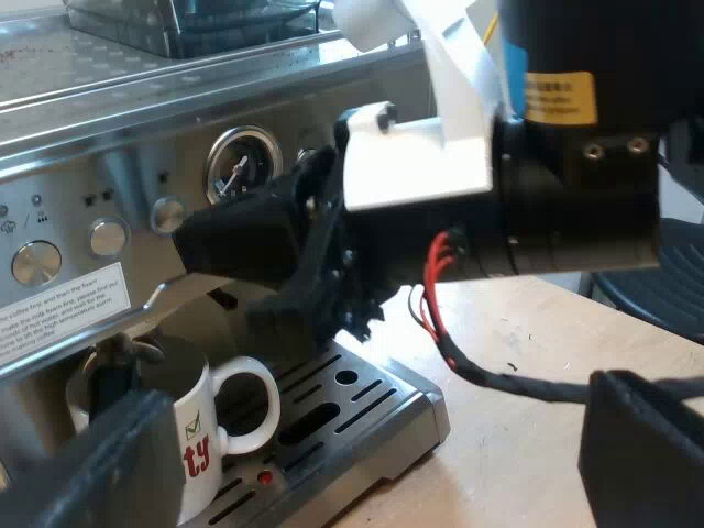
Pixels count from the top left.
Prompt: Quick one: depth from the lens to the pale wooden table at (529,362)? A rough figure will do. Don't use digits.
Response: Sixty-five centimetres.

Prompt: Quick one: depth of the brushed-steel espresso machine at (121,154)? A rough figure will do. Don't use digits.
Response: Twenty-seven centimetres.

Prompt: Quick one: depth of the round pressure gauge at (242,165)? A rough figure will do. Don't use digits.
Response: Thirty-two centimetres.

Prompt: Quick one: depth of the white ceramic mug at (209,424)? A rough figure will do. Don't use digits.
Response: Forty-one centimetres.

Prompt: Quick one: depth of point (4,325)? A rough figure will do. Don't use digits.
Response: Twenty-seven centimetres.

